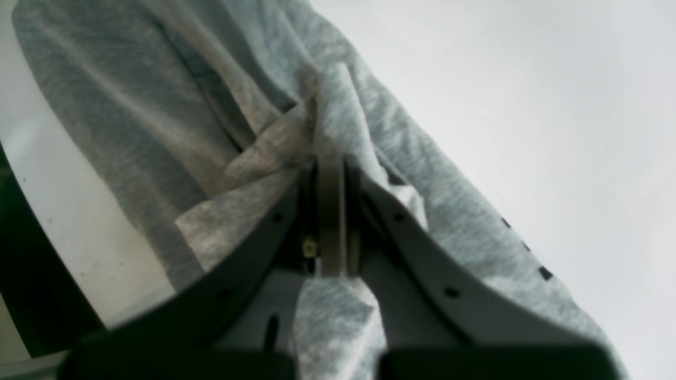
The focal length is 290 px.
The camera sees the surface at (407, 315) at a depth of 6.8 centimetres.
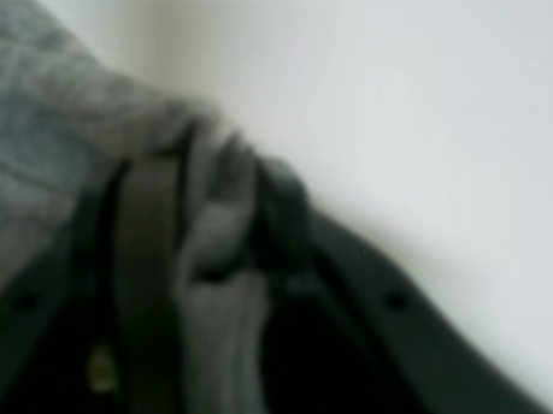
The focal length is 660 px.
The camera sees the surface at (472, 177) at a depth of 13.8 centimetres.
